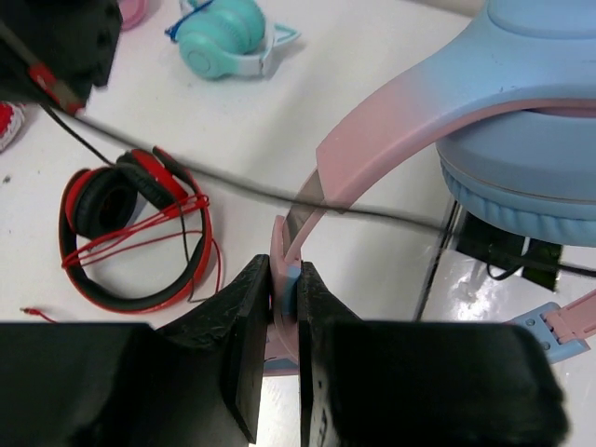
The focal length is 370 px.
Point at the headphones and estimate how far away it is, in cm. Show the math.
Pixel: (98, 207)
Endpoints: (123, 154), (146, 311)
Size in the image = √((146 − 123)² + (311 − 154)²) = 159 px
Physical size ≈ 17.2 cm
Depth = focal length × physical size ÷ size in the image = 370 × 17.2 ÷ 159 = 40.0 cm
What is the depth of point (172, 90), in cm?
53.5
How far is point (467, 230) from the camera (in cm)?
43.5
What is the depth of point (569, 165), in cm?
8.4
